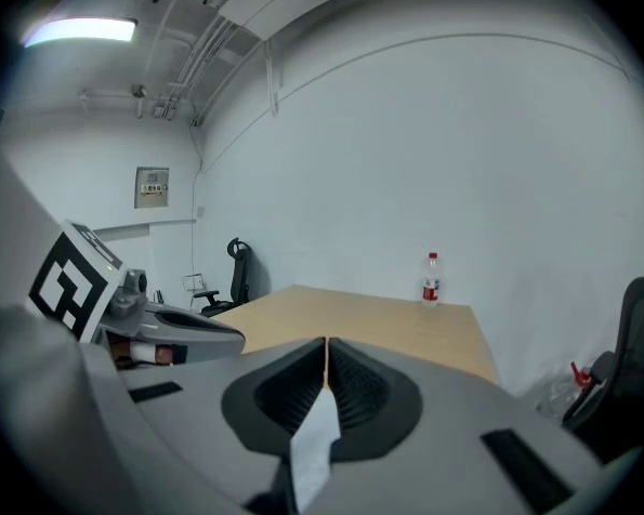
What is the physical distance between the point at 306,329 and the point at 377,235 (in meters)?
0.515

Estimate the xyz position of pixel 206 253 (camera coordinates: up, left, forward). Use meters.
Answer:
(0.051, 1.644, 2.059)

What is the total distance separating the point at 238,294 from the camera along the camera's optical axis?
1.154 m

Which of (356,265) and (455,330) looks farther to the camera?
(356,265)

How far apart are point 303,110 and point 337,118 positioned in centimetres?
29.6

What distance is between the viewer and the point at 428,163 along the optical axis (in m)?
0.551

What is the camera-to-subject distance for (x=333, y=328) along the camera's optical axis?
0.552 m

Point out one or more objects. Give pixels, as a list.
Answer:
- water bottle [432, 279]

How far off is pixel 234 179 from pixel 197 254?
4.252ft

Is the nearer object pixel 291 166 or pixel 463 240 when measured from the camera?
pixel 463 240

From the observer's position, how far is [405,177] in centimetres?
61.9

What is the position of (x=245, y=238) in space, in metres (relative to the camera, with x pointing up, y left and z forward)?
(0.169, 0.690, 1.390)

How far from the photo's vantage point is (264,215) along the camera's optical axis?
1183 mm

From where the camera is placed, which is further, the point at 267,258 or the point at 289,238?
the point at 267,258

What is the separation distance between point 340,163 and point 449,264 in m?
0.713

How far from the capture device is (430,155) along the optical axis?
0.537 m

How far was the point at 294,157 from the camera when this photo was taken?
0.941 m

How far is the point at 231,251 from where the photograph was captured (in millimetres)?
1281
